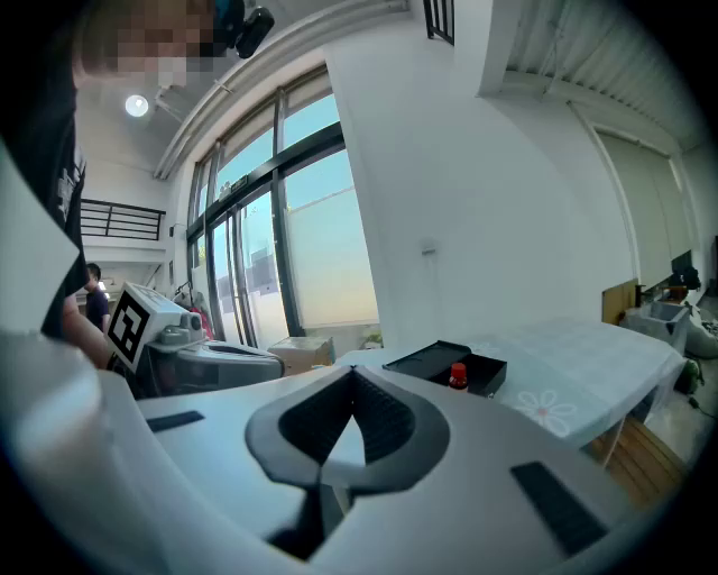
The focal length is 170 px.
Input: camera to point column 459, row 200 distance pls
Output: roughly 87.1 cm
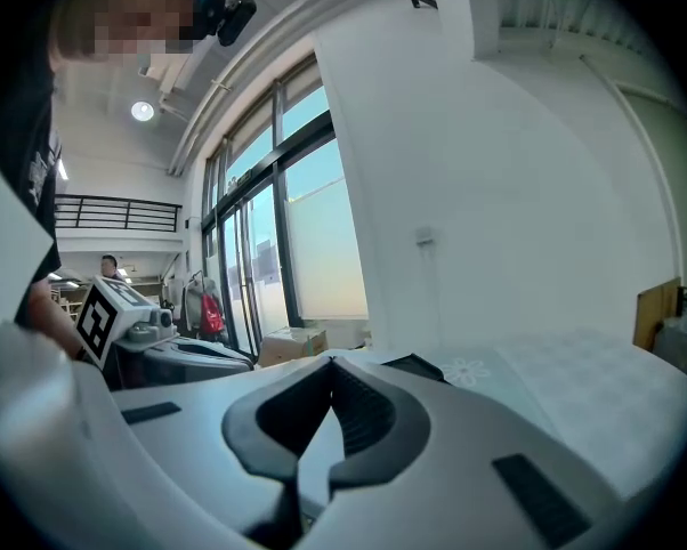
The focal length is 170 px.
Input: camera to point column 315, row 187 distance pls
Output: roughly 155.1 cm
